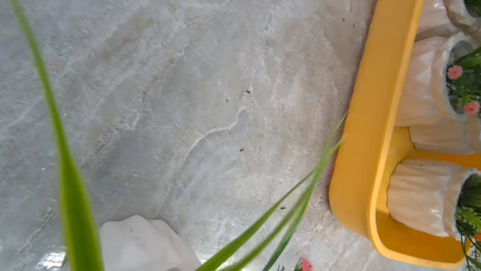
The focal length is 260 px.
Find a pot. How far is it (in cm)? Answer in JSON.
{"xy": [426, 185], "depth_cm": 32.2}
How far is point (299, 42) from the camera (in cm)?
26.3
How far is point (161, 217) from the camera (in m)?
0.21
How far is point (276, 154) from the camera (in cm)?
26.1
